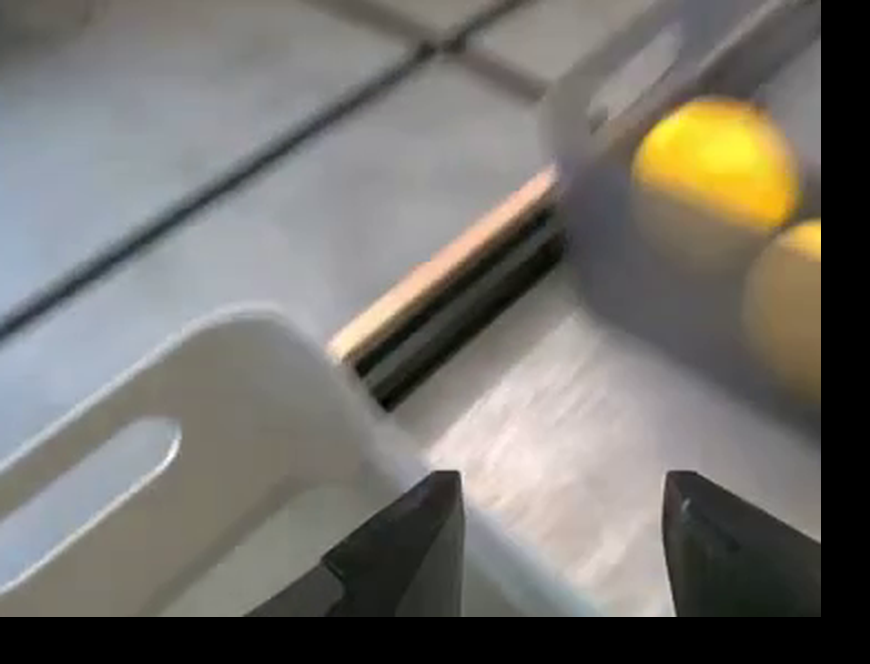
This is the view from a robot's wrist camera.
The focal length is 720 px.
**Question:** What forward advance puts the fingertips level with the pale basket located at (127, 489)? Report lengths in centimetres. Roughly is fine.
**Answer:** 7 cm

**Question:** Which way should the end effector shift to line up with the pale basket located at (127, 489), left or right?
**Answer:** Left

